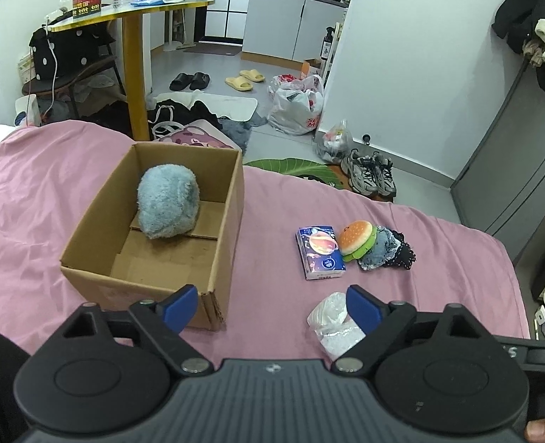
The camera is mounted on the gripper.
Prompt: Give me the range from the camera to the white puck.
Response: Not in this picture.

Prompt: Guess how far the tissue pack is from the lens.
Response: 32.0 cm.

